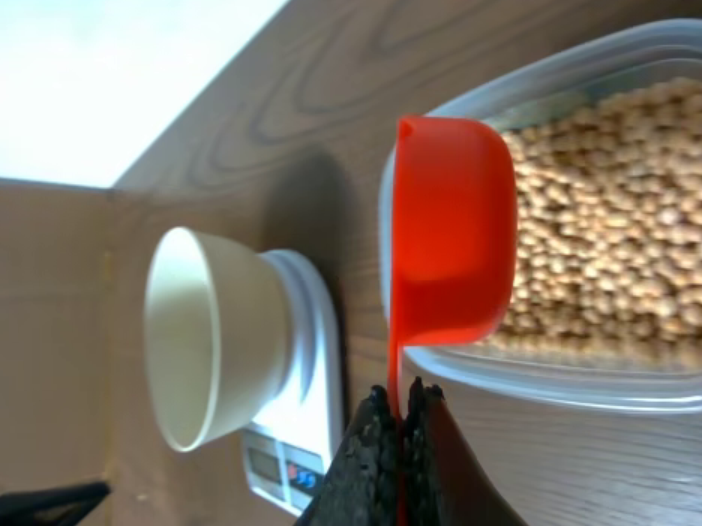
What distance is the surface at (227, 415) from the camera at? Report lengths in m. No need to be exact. 0.33 m
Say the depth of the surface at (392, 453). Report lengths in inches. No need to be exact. 3 in
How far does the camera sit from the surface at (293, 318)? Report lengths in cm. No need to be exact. 36 cm
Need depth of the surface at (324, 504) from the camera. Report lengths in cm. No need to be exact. 6 cm
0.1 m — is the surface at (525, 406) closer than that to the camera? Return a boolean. False
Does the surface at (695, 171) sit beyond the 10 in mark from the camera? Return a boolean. False
